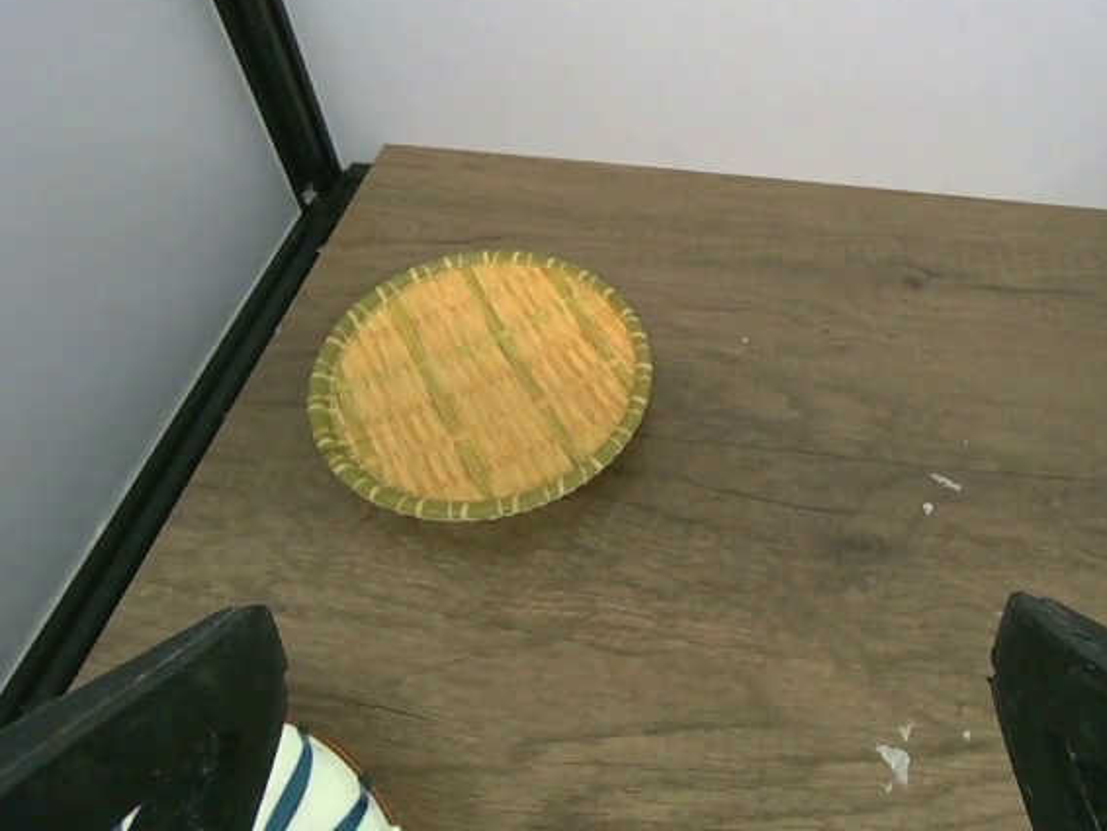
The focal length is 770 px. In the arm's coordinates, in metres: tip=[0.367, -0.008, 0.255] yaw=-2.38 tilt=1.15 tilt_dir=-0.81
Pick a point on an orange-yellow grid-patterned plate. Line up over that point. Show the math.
Orange-yellow grid-patterned plate: pixel (484, 382)
Going straight down, the gripper lands: below the image
Offset right in the image ≈ -0.081 m
Offset up in the image ≈ 0.232 m
Image right, in the arm's axes = (cos(yaw), sin(yaw)) = (cos(-2.38), sin(-2.38)) = (-0.724, -0.690)
Image up, in the arm's axes = (-sin(yaw), cos(yaw)) = (0.690, -0.724)
Move = offset right · image right + offset up · image up = -0.081 · (-0.724, -0.690) + 0.232 · (0.690, -0.724) = (0.219, -0.112) m
Goal = tip + move = (0.367, -0.008) + (0.219, -0.112) = (0.586, -0.120) m
Length of the move = √(0.219² + (-0.112)²) = 0.246 m
Lined up to begin with (within 0.02 m)? 0.246 ≥ 0.02, so no
